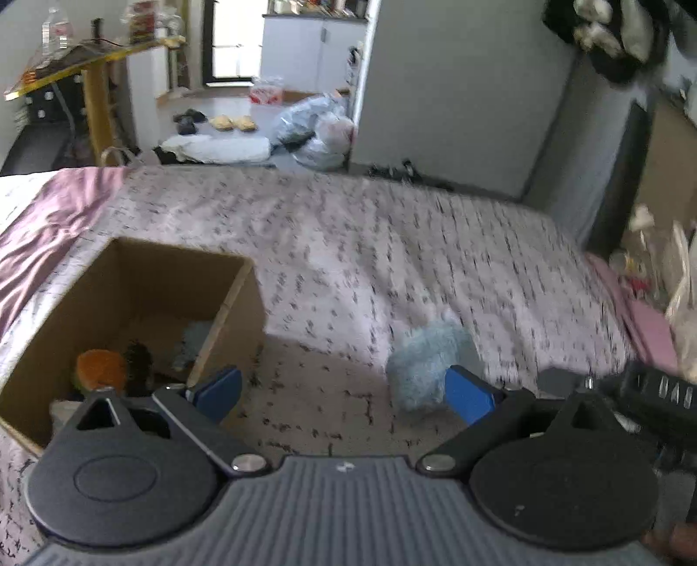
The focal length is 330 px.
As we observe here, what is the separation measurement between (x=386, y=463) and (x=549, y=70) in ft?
5.353

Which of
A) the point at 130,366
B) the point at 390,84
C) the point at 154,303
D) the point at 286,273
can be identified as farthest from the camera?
the point at 390,84

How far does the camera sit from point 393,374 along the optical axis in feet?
0.784

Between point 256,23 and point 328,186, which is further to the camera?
point 256,23

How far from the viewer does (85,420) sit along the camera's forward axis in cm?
6.4

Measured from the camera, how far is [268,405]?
10.03 inches

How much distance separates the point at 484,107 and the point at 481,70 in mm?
181

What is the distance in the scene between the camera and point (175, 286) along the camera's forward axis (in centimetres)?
26.5

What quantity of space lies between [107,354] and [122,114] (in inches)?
61.65

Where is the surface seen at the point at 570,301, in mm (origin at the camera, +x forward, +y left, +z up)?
(386, -328, -14)

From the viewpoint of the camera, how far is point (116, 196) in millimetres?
440

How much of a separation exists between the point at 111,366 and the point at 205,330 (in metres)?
0.093

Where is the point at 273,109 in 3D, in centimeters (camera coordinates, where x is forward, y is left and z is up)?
(203.8, 50.8, 131.1)

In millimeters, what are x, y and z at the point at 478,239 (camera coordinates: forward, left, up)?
(458, -203, 78)

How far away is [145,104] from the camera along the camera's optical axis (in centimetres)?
125.1

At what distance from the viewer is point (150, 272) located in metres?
0.258

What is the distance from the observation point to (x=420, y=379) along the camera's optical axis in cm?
21.9

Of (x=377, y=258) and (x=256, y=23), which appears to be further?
(x=256, y=23)

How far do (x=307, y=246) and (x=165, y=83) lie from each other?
286.6 cm

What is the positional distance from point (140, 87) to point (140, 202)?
1330 mm

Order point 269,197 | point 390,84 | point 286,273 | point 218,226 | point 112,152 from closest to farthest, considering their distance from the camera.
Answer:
point 286,273 → point 218,226 → point 269,197 → point 112,152 → point 390,84

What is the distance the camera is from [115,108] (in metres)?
1.042

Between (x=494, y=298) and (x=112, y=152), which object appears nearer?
(x=494, y=298)
